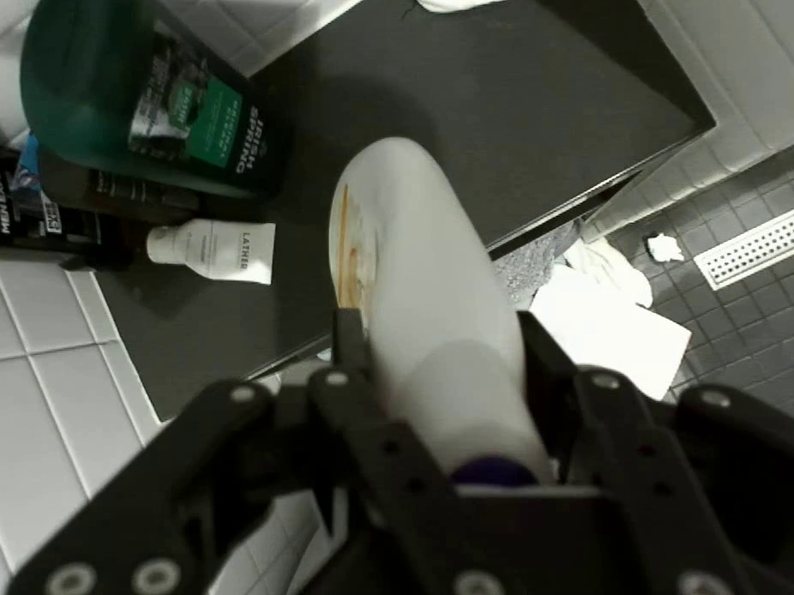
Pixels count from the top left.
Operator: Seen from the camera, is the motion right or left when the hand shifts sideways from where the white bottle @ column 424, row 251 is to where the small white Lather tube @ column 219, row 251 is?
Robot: left
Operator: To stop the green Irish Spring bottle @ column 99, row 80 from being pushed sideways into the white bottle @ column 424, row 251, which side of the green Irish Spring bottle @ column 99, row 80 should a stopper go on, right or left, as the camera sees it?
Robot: right
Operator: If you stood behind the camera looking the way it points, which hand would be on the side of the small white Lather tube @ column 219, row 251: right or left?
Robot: left
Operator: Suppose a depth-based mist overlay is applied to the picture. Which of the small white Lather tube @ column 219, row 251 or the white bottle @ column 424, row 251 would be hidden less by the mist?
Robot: the white bottle
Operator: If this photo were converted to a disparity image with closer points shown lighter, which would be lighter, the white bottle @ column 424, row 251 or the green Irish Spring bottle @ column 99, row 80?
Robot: the white bottle
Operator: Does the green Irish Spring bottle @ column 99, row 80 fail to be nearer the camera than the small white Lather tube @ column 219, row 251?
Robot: no
